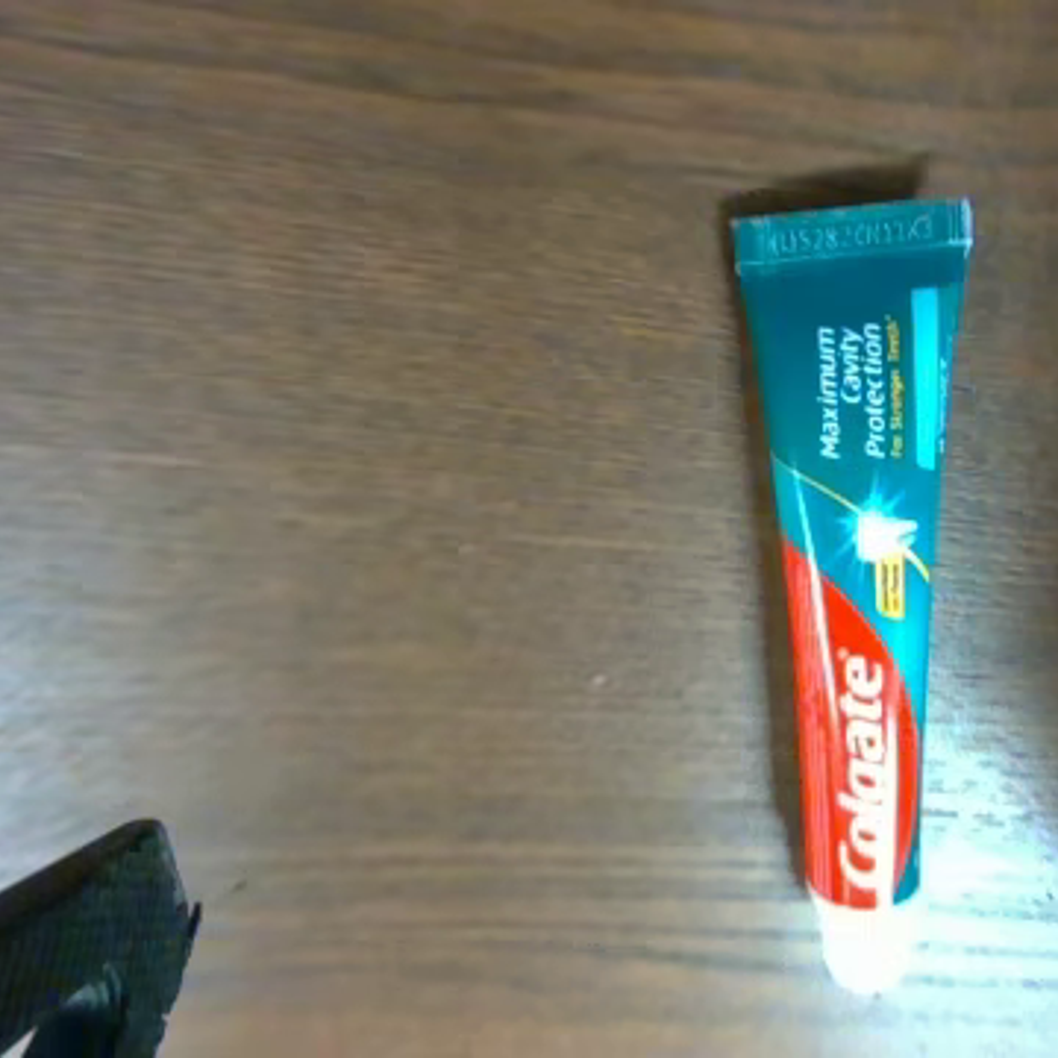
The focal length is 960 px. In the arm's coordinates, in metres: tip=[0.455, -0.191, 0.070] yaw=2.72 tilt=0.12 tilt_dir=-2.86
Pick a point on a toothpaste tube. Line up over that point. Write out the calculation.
Toothpaste tube: pixel (853, 274)
Going straight down, the gripper lands at: (605, 560)
Gap right in the image ≈ 0.037 m
Gap up in the image ≈ 0.049 m
Image right, in the arm's axes = (cos(yaw), sin(yaw)) = (cos(2.72), sin(2.72)) = (-0.912, 0.409)
Image up, in the arm's axes = (-sin(yaw), cos(yaw)) = (-0.409, -0.912)
Move = gap right × image right + gap up × image up = 0.037 × (-0.912, 0.409) + 0.049 × (-0.409, -0.912) = (-0.054, -0.030) m
New position = tip + move = (0.455, -0.191) + (-0.054, -0.030) = (0.401, -0.221) m
Distance to move = √((-0.054)² + (-0.030)²) = 0.062 m
Lined up to begin with (within 0.02 m)? 0.062 ≥ 0.02, so no
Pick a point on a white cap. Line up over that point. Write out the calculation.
White cap: pixel (871, 938)
Going straight down, the gripper lands at: (605, 560)
Gap right in the image ≈ 0.048 m
Gap up in the image ≈ -0.071 m
Image right, in the arm's axes = (cos(yaw), sin(yaw)) = (cos(2.72), sin(2.72)) = (-0.912, 0.409)
Image up, in the arm's axes = (-sin(yaw), cos(yaw)) = (-0.409, -0.912)
Move = gap right × image right + gap up × image up = 0.048 × (-0.912, 0.409) + (-0.071) × (-0.409, -0.912) = (-0.015, 0.084) m
New position = tip + move = (0.455, -0.191) + (-0.015, 0.084) = (0.440, -0.107) m
Distance to move = √((-0.015)² + 0.084²) = 0.085 m
Lined up to begin with (within 0.02 m)? 0.085 ≥ 0.02, so no
